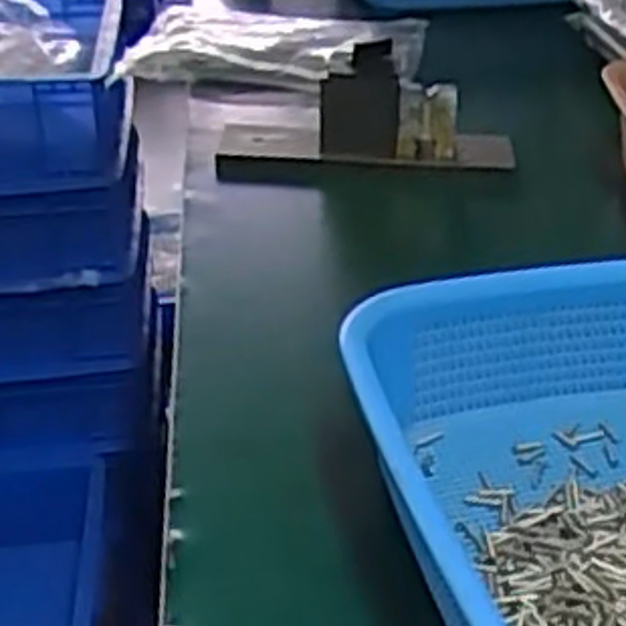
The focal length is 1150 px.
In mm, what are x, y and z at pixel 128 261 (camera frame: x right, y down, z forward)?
(-183, -52, 1185)

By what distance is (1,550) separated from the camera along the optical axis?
1.260 m

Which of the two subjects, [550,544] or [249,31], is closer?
[550,544]

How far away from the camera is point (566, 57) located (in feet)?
3.434

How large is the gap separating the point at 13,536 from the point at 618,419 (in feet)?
2.806

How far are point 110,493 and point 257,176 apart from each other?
553 mm

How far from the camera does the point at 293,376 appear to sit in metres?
0.607

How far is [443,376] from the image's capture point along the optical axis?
1.792 feet

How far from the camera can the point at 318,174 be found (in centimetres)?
81.6

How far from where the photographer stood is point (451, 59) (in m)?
1.081

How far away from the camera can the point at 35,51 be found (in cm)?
118.0

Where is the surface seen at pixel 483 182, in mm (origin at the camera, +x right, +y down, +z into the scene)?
(118, -90, 788)

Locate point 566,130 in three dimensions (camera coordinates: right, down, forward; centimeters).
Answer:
(22.2, -16.1, 99.0)

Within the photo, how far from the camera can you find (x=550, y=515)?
0.491 metres

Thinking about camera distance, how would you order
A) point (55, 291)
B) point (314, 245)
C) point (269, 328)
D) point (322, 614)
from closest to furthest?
1. point (322, 614)
2. point (269, 328)
3. point (314, 245)
4. point (55, 291)

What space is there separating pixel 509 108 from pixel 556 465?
0.585m

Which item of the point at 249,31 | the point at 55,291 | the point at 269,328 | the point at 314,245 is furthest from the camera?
the point at 55,291

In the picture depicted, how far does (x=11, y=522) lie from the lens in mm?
1252

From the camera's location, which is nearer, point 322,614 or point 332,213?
point 322,614

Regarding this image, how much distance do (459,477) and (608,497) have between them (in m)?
0.071

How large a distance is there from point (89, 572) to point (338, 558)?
32.74 inches

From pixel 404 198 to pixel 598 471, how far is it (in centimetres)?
30.1

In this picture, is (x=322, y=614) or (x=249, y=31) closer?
(x=322, y=614)
